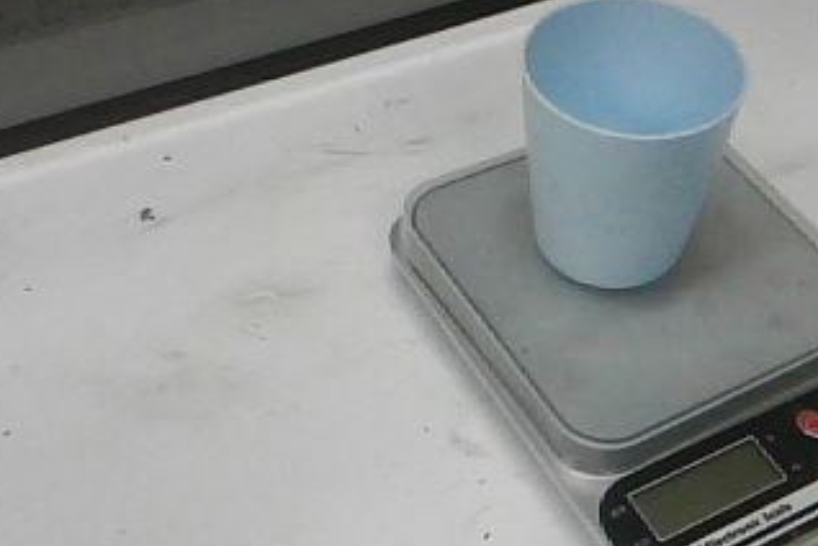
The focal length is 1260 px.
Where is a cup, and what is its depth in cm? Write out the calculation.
Pixel: (636, 83)
Endpoints: (528, 142), (724, 142)
Apparent size = 724 - 528 = 196 px
Physical size ≈ 6.4 cm
Distance from the camera = focal length × physical size / apparent size = 1260 × 6.4 / 196 = 41.1 cm
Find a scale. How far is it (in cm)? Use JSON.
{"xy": [721, 413], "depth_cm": 44.0}
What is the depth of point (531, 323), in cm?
44.9
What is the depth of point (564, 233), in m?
0.442
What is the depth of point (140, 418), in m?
0.456
